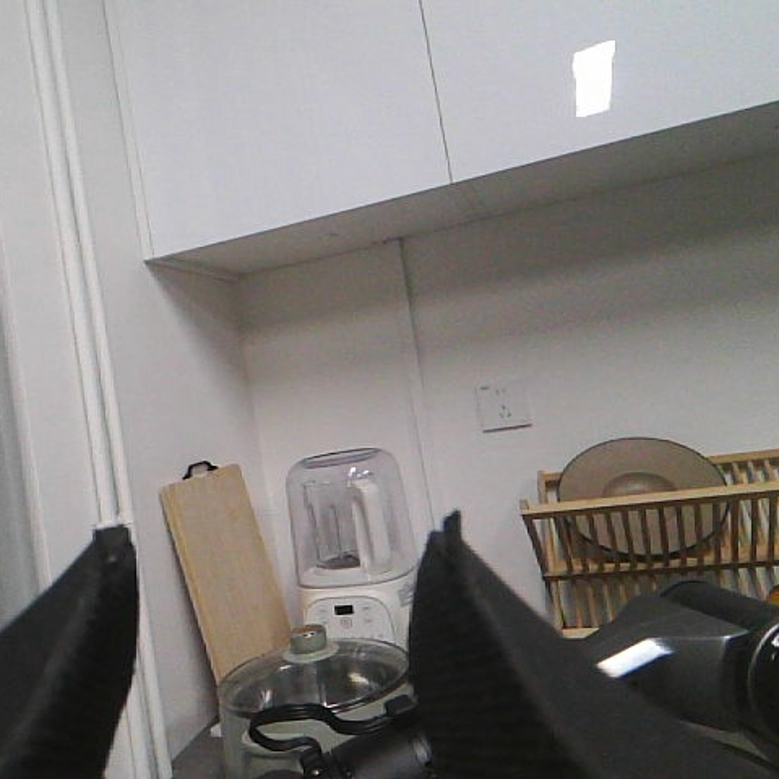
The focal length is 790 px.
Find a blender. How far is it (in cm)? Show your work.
Pixel: (351, 544)
Endpoints: (295, 559), (412, 543)
Size in pixels = √((412 - 295)² + (559 - 543)²) = 118 px
Real size ≈ 19.6 cm
Depth = focal length × real size / size in pixels = 790 × 19.6 / 118 = 131.2 cm
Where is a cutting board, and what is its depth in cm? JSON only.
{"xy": [231, 568], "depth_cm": 124.6}
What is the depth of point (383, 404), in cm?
145.5
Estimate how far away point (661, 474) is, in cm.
123.2
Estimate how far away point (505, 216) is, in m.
1.382
